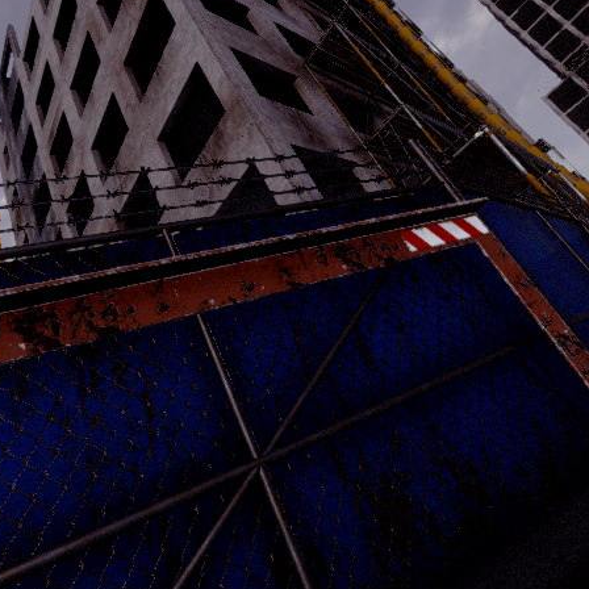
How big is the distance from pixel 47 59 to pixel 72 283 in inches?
997

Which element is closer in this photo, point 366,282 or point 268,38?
point 366,282

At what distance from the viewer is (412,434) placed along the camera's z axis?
6.41 feet

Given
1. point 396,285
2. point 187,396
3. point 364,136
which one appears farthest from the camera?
point 364,136

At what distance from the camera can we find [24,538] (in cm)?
126

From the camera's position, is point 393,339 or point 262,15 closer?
point 393,339

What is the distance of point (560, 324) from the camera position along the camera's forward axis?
7.00ft

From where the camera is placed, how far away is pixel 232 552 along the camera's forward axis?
57.4 inches

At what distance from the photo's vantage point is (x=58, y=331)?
1261mm

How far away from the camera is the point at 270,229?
7.51 ft

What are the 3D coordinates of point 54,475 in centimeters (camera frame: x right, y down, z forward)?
(-82, 61, 137)

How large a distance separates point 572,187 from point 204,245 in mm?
9919

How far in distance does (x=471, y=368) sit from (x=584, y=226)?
4.84 metres

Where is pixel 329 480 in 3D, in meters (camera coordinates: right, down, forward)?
(0.13, 0.74, 1.71)

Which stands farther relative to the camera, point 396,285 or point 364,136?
point 364,136

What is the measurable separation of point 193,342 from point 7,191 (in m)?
32.5

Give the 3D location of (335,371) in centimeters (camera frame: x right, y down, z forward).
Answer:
(18, 35, 198)

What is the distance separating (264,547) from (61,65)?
23740 mm

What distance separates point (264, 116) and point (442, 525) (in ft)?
33.1

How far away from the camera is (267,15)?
628 inches

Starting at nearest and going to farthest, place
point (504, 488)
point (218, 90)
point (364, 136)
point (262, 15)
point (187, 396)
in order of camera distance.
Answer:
point (187, 396)
point (504, 488)
point (218, 90)
point (364, 136)
point (262, 15)

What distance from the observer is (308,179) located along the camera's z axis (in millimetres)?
9652

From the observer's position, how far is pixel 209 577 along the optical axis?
1399mm
